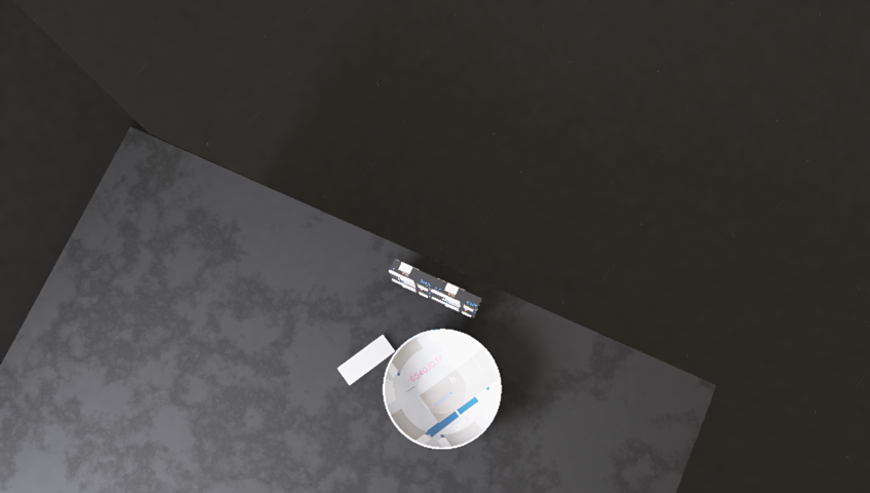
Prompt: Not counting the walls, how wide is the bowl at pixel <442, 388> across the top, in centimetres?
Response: 15.2

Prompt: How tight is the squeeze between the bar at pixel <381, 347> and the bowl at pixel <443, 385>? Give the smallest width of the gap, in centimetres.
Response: 3.1

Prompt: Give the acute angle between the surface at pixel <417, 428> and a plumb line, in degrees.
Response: 39

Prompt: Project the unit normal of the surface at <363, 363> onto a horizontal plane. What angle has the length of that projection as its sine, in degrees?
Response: 0

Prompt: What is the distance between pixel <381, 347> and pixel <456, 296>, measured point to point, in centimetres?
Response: 14.9

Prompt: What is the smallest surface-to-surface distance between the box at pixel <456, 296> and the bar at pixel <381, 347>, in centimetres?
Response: 7.4

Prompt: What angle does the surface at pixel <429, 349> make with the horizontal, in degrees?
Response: 45

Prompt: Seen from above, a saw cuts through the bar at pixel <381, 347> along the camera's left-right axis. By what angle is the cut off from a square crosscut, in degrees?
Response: 54

